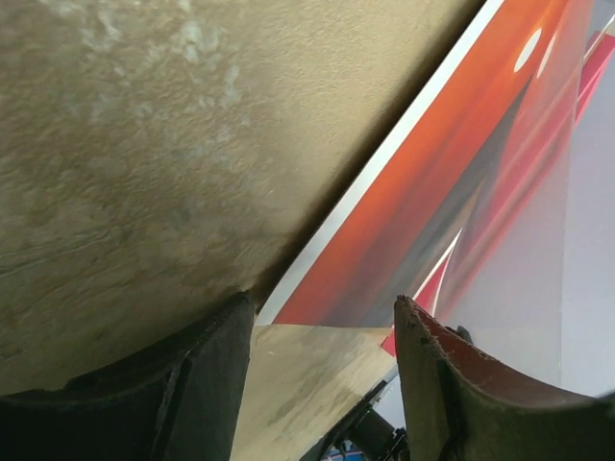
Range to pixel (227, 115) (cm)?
9.5cm.
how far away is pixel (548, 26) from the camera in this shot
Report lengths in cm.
23.1cm.
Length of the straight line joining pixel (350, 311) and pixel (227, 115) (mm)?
182mm.
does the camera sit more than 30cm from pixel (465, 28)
No.
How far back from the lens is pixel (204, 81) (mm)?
85mm.
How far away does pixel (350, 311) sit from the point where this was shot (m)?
0.254m.
